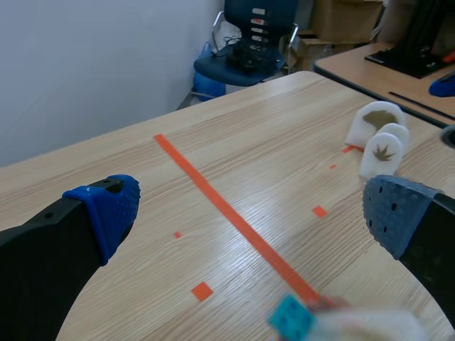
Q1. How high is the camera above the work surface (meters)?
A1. The camera is at 0.332 m.

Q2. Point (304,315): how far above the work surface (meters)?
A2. It's 0.000 m up.

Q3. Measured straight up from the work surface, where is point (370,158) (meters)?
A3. Its height is 0.040 m.

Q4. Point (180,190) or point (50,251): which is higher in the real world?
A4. It's point (50,251).

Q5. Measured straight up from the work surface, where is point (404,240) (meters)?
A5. It's 0.259 m up.

